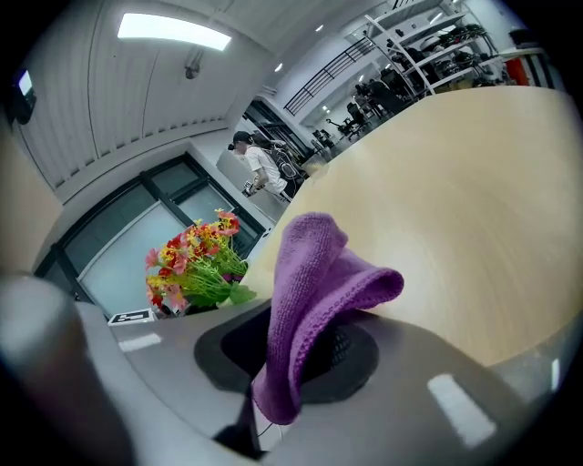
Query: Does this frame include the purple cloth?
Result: Yes.
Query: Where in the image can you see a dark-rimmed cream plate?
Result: Can't see any dark-rimmed cream plate.
